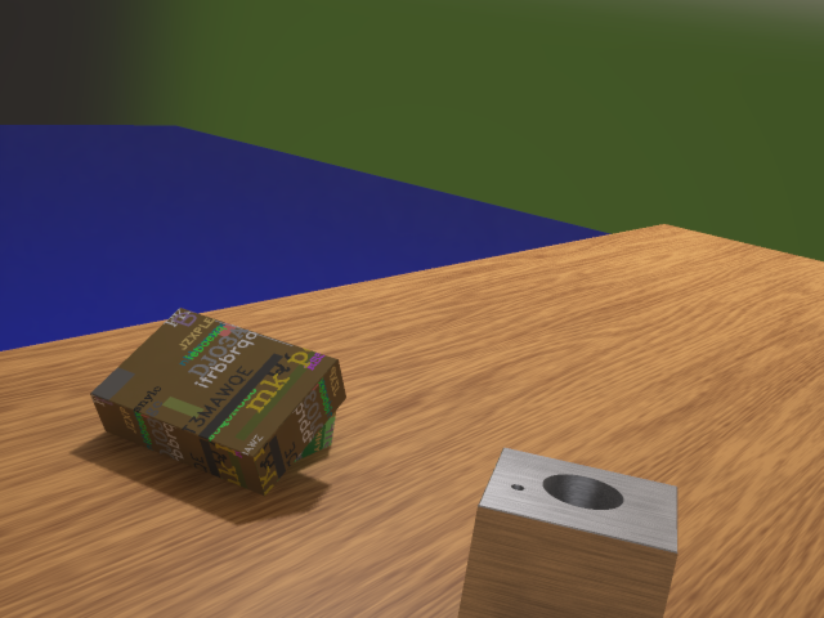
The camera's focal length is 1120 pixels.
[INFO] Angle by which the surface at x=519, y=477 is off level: 0 deg
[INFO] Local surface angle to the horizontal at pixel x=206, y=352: 29 deg
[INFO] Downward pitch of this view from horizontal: 15 deg
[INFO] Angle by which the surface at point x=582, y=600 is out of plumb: 0 deg
